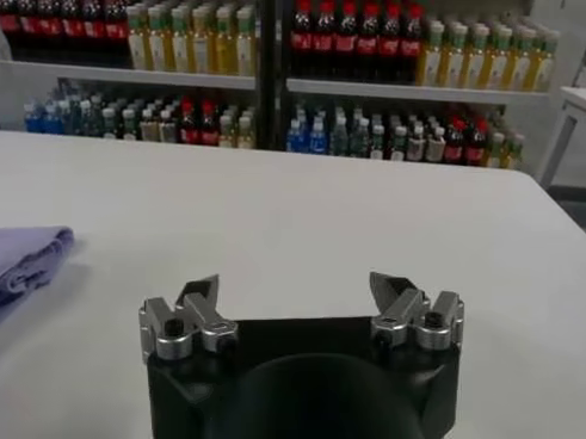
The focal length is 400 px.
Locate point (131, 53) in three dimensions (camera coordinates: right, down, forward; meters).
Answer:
(-0.543, -0.561, 1.351)

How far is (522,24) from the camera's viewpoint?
54.24 inches

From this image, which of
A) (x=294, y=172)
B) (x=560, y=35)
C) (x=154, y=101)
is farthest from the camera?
(x=154, y=101)

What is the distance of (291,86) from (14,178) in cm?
96.6

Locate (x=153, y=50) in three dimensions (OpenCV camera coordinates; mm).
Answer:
(-469, -567, 1344)

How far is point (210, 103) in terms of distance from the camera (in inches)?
57.51

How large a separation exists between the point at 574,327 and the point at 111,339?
396mm

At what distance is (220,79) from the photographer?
53.12 inches

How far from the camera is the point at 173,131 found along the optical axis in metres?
1.465

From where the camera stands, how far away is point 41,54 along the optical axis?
1.391 metres

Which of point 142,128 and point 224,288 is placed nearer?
point 224,288

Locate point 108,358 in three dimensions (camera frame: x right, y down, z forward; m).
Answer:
(-0.139, 0.105, 0.300)

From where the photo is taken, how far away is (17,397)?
0.888 ft

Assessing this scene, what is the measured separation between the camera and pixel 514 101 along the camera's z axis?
1.316m

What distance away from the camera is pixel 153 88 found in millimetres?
1616

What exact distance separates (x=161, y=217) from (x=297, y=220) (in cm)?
15.9

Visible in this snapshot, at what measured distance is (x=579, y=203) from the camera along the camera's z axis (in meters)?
2.194

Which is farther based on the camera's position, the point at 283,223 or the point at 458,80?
the point at 458,80

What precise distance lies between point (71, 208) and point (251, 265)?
24.1 cm

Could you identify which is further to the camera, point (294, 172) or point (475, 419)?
point (294, 172)

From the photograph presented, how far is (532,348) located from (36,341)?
400 millimetres

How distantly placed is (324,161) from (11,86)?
1.412 metres

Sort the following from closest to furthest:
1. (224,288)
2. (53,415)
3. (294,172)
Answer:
(53,415), (224,288), (294,172)
